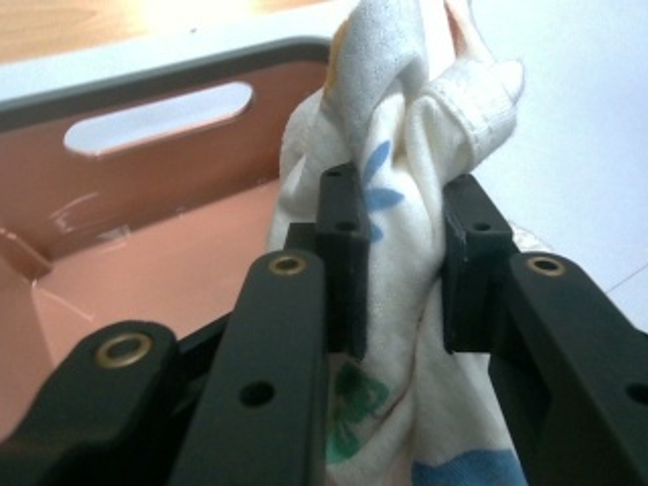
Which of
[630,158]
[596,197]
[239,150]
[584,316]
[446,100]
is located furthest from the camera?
[630,158]

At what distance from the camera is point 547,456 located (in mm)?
63

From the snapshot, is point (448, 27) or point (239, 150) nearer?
point (448, 27)

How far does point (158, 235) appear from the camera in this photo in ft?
0.80

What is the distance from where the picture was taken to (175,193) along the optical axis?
0.25m

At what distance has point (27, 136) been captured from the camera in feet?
0.62

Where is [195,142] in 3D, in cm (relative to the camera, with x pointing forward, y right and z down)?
(22.9, -6.5, -5.1)

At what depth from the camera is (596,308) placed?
0.213 ft

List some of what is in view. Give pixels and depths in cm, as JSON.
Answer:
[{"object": "bin", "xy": [25, 183], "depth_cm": 20.3}]

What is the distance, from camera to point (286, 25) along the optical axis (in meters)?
0.34

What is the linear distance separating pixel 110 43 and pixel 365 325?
32.0 cm

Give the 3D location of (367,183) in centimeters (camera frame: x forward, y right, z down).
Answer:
(9.4, 1.0, -1.3)

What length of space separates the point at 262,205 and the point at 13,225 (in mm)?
118

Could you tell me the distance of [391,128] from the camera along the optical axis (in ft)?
0.31

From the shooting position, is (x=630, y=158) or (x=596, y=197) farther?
(x=630, y=158)

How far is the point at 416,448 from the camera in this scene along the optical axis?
0.09m

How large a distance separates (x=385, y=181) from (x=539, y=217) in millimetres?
236

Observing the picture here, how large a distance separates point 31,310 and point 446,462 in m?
0.21
